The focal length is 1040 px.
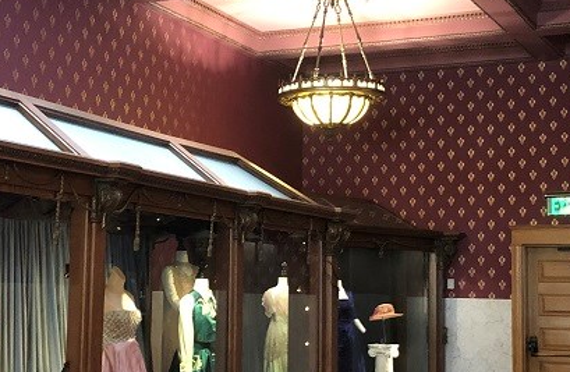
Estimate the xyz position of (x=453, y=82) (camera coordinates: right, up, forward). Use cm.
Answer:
(180, 110, 1134)

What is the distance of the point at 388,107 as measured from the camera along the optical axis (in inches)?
457

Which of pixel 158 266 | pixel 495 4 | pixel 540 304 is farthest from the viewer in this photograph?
pixel 540 304

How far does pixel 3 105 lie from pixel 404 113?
285 inches

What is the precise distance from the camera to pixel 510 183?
10952 millimetres

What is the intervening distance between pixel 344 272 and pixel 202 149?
3.41 meters

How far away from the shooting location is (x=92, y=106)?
8272mm

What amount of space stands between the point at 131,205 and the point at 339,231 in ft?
8.40

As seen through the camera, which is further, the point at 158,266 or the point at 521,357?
the point at 521,357

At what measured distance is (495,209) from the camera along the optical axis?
432 inches

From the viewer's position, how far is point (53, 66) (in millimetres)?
7851

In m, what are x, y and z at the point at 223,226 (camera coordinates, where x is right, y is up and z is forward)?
(-0.36, -0.23, 5.98)

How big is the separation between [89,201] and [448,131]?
7068mm

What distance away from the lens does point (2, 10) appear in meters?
7.38

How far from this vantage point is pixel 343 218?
7.32 m

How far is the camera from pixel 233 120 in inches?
413

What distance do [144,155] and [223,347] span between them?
1.22 metres

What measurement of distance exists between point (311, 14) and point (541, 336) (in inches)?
159

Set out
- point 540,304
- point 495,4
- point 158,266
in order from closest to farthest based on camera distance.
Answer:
point 158,266, point 495,4, point 540,304

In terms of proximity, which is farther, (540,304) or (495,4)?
(540,304)

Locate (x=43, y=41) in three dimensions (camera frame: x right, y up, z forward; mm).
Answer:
(-1805, 1083, 7756)

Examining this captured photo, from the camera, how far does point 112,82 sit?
28.0ft
